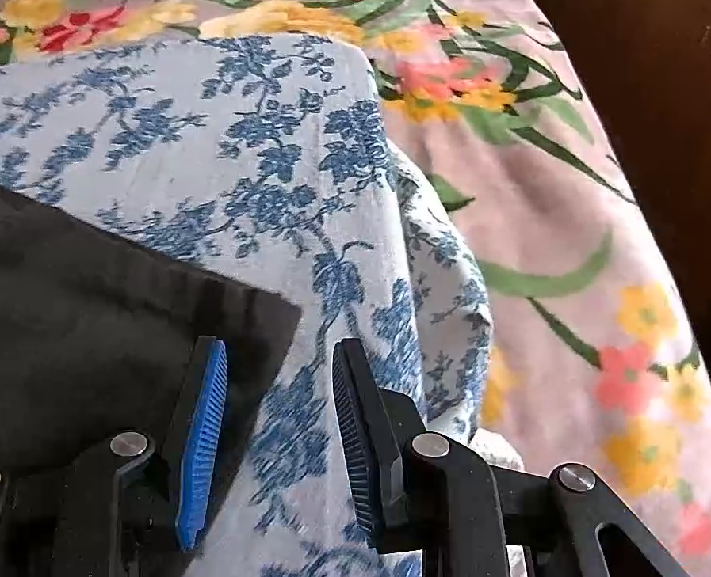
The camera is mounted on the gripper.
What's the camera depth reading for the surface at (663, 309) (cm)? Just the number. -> 48.6
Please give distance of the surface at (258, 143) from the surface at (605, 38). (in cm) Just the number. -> 152.1
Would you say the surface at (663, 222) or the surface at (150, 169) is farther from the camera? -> surface at (663, 222)
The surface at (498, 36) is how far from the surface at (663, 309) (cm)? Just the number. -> 59.8
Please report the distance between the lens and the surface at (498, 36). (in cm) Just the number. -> 83.3
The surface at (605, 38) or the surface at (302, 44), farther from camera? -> surface at (605, 38)
